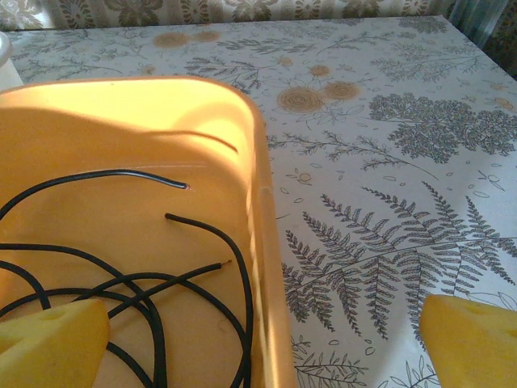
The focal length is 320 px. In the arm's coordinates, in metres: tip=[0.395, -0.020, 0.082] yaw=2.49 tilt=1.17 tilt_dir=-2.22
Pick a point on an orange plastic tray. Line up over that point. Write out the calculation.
Orange plastic tray: at (192, 131)
Going straight down, the gripper lands at: (264, 315)
Offset right in the picture ~ -0.043 m
Offset up in the picture ~ 0.128 m
Picture right, in the arm's axes = (cos(yaw), sin(yaw)) = (cos(2.49), sin(2.49)) = (-0.795, 0.606)
Picture up, in the arm's axes = (-sin(yaw), cos(yaw)) = (-0.606, -0.795)
Move = offset right * picture right + offset up * picture up = -0.043 * (-0.795, 0.606) + 0.128 * (-0.606, -0.795) = (-0.043, -0.128) m
Goal = tip + move = (0.395, -0.020) + (-0.043, -0.128) = (0.352, -0.148) m
Length of the move = sqrt((-0.043)**2 + (-0.128)**2) = 0.135 m
Lined up before the move (within 0.02 m)? 0.135 >= 0.02, so no
